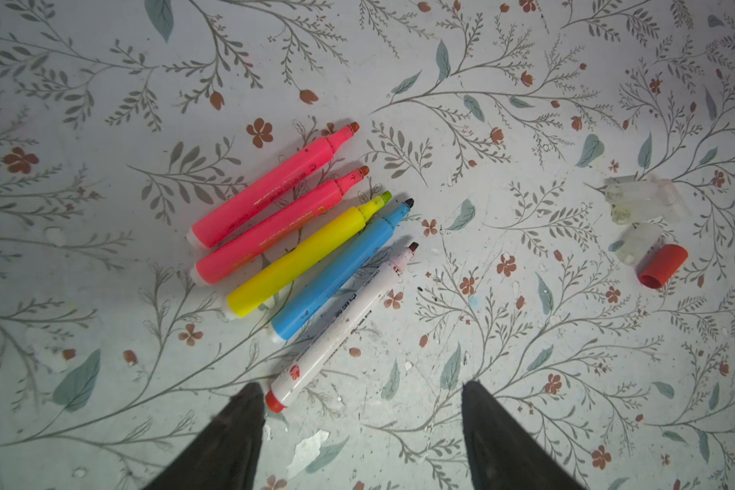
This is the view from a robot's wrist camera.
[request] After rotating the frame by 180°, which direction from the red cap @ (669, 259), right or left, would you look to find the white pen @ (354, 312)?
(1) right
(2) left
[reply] (1)
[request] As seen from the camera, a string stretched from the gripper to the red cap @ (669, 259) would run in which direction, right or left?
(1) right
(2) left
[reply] (1)
